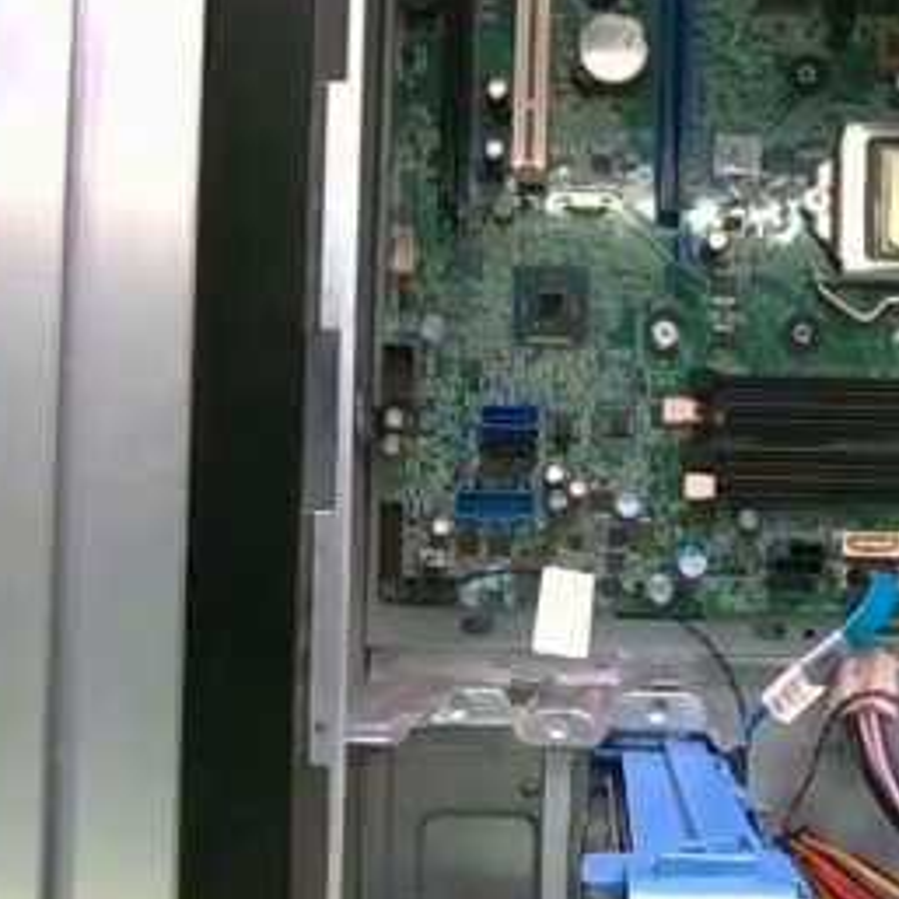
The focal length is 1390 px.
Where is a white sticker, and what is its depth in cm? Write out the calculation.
Location: (564, 589)
Opposite edges: (559, 657), (569, 570)
Span in pixels = sqrt((569 - 559)^2 + (657 - 570)^2) = 88 px
Actual span: about 2.3 cm
Distance from the camera = focal length * actual span / span in pixels = 1390 * 2.3 / 88 = 36.3 cm
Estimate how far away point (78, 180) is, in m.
0.418
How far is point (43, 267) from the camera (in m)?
0.417
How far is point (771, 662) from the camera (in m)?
0.405
